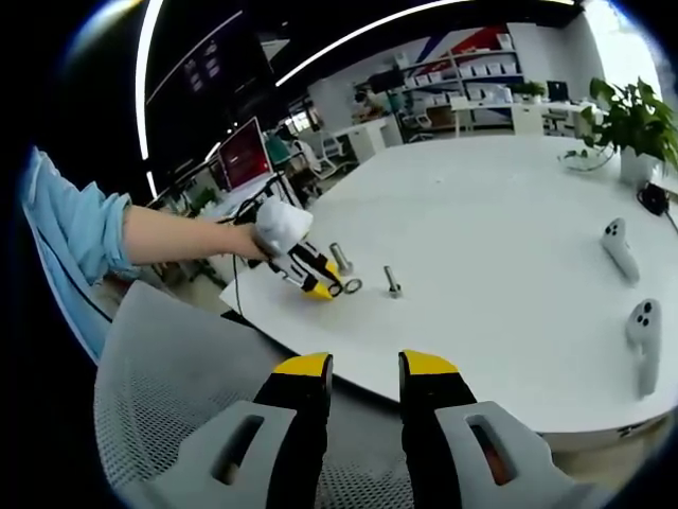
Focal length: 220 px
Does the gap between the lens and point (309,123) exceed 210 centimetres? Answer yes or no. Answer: yes
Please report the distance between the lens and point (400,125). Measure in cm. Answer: It's 348 centimetres away.
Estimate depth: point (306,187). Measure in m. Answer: 2.73 metres, roughly.
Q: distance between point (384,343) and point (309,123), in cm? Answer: approx 592 centimetres
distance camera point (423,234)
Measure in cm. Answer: It's about 45 centimetres away.
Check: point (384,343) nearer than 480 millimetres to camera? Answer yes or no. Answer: yes
